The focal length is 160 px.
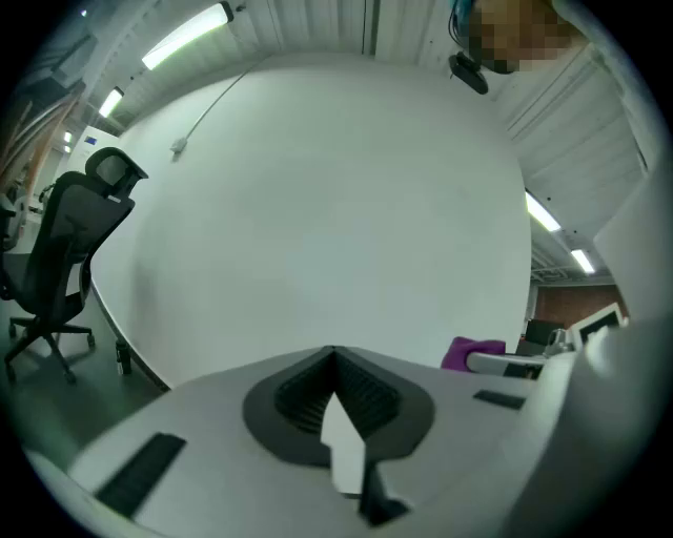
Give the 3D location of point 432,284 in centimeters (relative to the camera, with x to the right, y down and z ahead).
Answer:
(31.7, 4.9, 46.7)

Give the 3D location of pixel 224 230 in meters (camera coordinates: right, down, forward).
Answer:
(-0.389, -0.136, 0.489)

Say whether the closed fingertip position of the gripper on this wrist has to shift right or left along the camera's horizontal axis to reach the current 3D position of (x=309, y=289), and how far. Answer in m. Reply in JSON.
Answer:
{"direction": "left", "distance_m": 0.084}

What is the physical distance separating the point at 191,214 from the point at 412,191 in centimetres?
84.1

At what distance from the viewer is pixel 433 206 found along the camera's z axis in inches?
18.86

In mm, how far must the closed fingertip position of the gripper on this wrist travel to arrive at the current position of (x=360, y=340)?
396

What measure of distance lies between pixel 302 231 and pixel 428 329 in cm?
51.4

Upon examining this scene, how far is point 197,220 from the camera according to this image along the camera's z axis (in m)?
0.493

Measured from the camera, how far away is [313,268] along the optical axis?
1.575 ft

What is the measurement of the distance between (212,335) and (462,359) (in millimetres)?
701

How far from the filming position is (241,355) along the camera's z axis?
1.540 feet

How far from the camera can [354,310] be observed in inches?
18.50

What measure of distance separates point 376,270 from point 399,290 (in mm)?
94

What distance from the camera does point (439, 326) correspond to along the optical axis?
457 mm

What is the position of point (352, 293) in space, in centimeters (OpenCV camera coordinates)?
(5.4, 7.4, 47.4)

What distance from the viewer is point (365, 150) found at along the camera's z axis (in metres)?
0.490

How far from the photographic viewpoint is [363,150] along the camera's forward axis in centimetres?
49.0

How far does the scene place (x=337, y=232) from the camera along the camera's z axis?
0.482 metres

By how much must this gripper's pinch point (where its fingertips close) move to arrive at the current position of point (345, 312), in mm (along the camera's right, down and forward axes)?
(24, 78, 360)

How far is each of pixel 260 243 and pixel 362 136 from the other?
541 millimetres

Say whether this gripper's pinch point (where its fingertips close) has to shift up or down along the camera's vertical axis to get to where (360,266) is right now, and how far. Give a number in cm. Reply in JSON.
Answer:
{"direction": "up", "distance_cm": 6.2}

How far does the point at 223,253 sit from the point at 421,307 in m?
0.683
